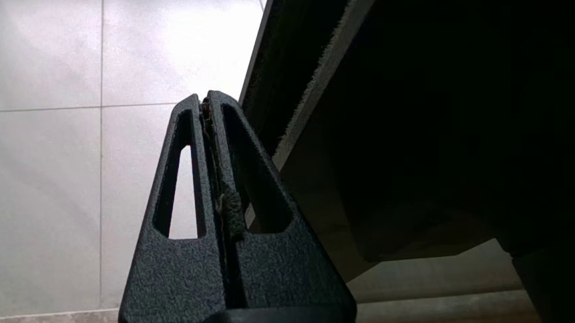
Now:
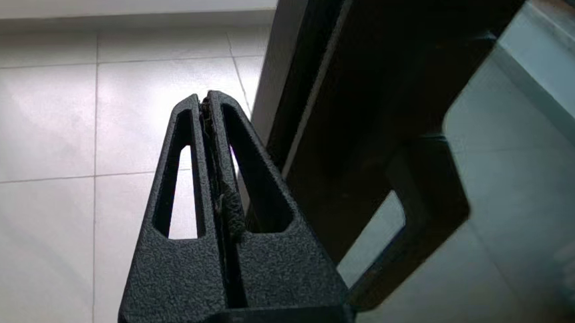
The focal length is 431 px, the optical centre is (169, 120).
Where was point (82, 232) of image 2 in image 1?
[87, 167]
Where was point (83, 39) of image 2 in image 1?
out of view
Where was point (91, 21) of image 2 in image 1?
out of view
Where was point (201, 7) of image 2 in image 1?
out of view
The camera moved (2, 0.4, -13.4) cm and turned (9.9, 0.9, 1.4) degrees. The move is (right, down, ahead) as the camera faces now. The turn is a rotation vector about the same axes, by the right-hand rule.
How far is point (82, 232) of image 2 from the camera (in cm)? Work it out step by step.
Match in image 1: (87, 167)
Lens distortion: small
Without the rotation = (87, 167) rotated by (-9.9, -0.9, -1.4) degrees = (79, 247)
Shift in y = 247 - 232 = 15 px
Pixels from centre = 247 - 120 = 127 px
Depth = (focal length * move down - pixels from centre * move ahead) / shift = (431 * 0.4 - 127 * (-13.4)) / 15 = (172.4 - (-1701.8)) / 15 = 1874.2 / 15 = 124.9 cm
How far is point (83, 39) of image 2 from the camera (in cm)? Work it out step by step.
Match in image 1: out of view, so can't triangulate
Depth ≈ 179.2 cm
